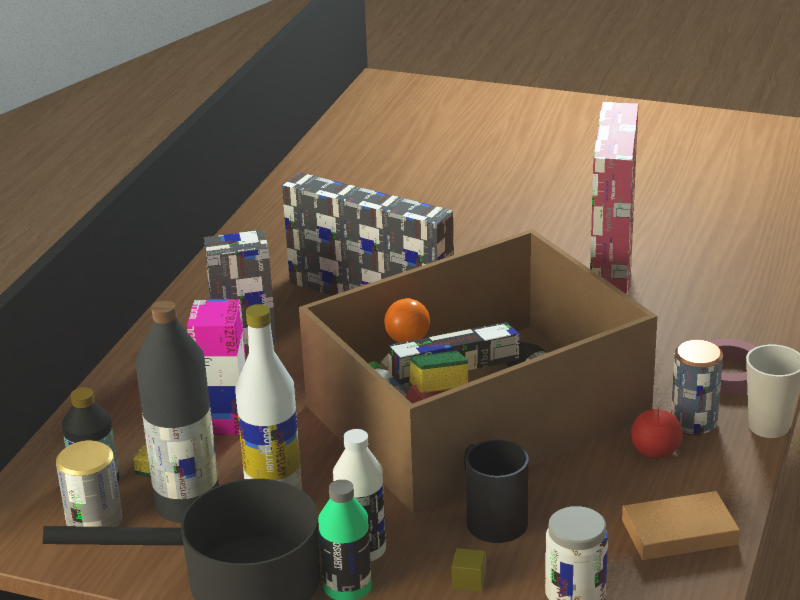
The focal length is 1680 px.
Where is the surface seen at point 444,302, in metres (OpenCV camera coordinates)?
(0.066, 0.004, 2.501)

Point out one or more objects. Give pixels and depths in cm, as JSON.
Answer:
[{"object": "jar", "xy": [576, 555], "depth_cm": 201.3}, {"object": "cup", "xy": [772, 388], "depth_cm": 230.1}]

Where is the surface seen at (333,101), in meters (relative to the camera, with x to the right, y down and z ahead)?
(-0.132, -0.395, 3.352)

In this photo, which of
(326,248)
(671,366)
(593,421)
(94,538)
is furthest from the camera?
(326,248)

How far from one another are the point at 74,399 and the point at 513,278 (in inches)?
27.64

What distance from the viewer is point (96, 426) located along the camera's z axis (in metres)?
2.249

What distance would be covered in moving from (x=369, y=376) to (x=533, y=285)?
43.8 cm

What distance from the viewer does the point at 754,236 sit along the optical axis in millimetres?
2843

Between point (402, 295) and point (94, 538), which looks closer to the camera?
point (94, 538)

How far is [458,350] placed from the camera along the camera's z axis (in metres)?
2.302

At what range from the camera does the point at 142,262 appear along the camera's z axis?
266.3 centimetres

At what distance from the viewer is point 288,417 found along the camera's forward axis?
2.173 metres

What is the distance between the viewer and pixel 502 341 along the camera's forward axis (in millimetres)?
2325

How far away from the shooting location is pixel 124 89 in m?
5.373

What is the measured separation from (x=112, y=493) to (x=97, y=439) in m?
0.091

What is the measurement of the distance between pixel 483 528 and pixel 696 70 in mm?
3443

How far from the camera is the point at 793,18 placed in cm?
569.3

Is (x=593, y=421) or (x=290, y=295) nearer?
(x=593, y=421)
